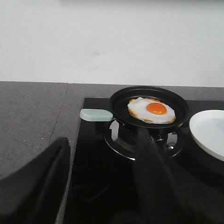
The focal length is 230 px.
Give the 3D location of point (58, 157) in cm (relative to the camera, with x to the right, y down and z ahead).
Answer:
(-2.3, 1.9, 9.8)

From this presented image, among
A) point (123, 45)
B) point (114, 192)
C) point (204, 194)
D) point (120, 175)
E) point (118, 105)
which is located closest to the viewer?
point (204, 194)

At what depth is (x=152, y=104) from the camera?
0.499m

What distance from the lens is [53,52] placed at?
693 millimetres

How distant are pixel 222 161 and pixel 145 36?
398 millimetres

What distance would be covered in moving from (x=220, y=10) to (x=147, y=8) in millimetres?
200

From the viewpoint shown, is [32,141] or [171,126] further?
[32,141]

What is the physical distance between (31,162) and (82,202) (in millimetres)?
319

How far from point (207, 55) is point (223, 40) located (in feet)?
0.192

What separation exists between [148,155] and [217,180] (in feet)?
1.246

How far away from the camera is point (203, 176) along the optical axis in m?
0.438

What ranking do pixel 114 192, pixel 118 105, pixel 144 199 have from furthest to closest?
pixel 118 105, pixel 114 192, pixel 144 199

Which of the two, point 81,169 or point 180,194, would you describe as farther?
point 81,169

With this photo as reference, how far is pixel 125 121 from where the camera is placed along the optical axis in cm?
42.7

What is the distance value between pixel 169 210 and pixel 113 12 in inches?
24.97

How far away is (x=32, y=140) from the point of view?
50.7cm

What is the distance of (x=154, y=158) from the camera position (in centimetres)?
10.2

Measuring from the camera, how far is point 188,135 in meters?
0.539

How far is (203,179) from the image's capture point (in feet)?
1.415

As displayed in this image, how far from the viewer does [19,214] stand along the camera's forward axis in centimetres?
6.2

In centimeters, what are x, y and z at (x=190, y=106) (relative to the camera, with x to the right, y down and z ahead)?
(22.3, -1.7, 65.8)

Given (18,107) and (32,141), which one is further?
(18,107)

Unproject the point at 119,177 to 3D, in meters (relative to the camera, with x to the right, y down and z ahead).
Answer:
(0.014, 0.120, 0.427)
